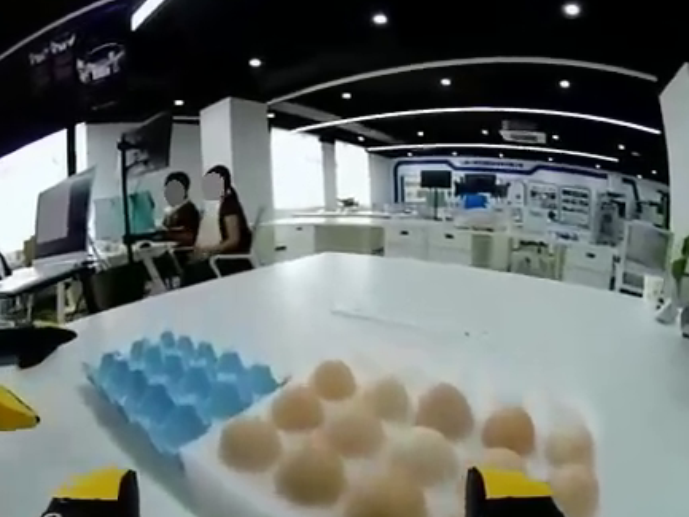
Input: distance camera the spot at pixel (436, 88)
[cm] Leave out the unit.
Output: 465.0
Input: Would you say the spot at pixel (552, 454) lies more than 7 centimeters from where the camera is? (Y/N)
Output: Y
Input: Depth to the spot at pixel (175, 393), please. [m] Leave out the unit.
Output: 0.270
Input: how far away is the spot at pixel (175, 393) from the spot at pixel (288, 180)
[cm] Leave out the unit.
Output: 626.6
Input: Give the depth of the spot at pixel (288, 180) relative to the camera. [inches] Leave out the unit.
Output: 246.4
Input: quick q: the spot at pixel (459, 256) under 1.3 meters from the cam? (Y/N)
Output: N
